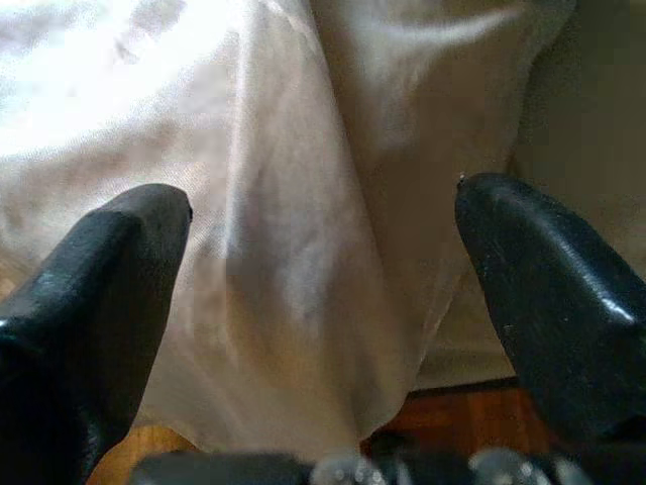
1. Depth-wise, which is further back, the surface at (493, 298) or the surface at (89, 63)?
the surface at (89, 63)
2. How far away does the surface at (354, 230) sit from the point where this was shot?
12.4 cm
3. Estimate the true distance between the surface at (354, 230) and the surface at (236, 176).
3.9 cm
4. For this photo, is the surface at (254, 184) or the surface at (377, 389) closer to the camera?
the surface at (254, 184)
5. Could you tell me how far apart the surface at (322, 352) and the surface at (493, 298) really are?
6.1 cm
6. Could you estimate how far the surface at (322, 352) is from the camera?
12.8 cm
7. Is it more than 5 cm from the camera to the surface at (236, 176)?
yes
